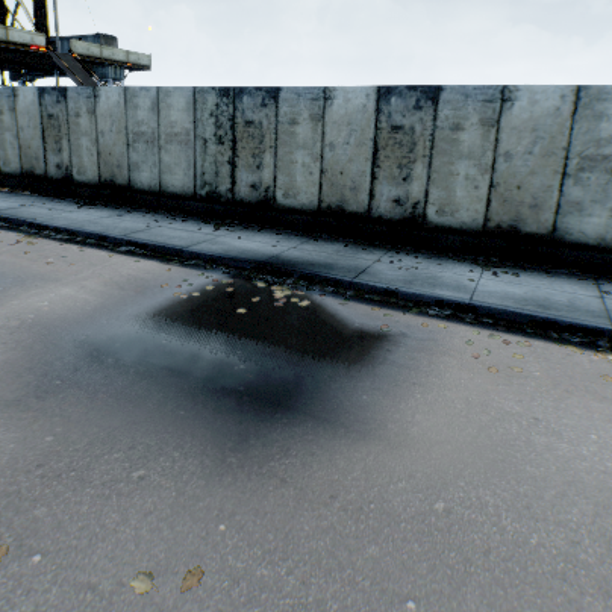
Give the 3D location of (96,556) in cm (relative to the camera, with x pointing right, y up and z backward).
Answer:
(-138, -162, -329)

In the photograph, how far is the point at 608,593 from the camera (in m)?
3.42

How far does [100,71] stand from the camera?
30062 mm

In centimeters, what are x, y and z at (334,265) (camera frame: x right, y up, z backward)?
(51, 81, -925)

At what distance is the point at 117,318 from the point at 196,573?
437 centimetres

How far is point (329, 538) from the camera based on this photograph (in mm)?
3603

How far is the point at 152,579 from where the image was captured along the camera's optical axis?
10.4ft

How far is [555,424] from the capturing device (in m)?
5.13

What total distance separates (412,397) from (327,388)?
2.96 ft

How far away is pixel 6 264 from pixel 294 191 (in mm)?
6421

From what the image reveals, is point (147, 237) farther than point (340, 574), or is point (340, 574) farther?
point (147, 237)

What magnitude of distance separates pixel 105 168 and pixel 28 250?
16.7 ft

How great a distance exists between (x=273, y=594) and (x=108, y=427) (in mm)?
2213

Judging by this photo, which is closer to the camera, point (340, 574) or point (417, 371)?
point (340, 574)

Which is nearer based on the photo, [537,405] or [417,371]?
[537,405]

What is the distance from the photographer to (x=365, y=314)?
7574 mm

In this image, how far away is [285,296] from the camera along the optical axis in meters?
8.12

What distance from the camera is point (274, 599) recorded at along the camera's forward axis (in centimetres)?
315

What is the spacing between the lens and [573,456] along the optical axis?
4683mm

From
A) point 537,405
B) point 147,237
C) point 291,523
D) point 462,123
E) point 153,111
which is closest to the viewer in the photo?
point 291,523

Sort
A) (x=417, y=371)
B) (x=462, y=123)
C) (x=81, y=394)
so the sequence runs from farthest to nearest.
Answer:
(x=462, y=123), (x=417, y=371), (x=81, y=394)

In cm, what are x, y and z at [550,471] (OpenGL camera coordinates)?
(206, -137, -446)

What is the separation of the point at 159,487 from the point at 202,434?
2.37 ft
